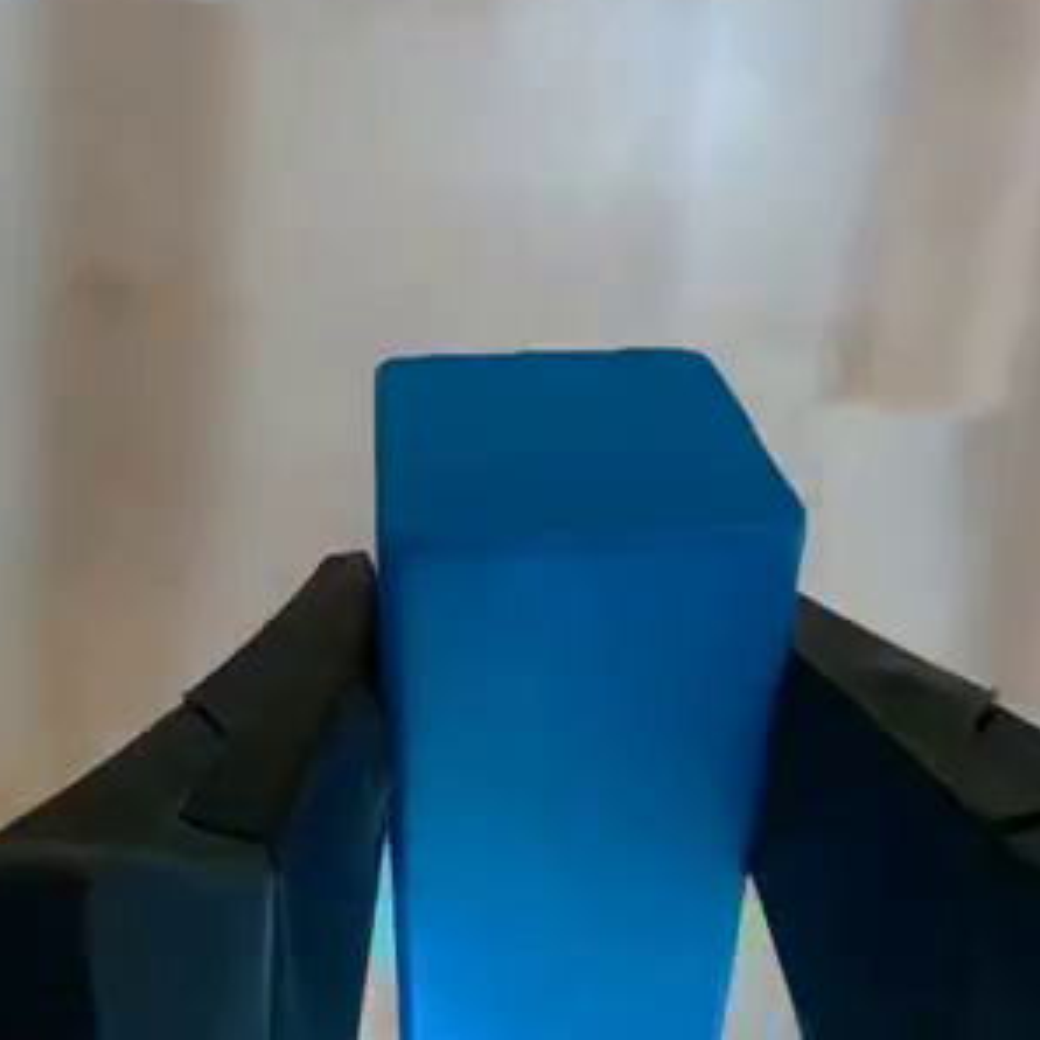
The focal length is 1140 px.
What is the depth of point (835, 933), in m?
0.077
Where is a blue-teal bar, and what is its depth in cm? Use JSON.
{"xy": [590, 621], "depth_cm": 7.8}
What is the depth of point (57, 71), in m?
0.223
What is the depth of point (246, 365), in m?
0.241
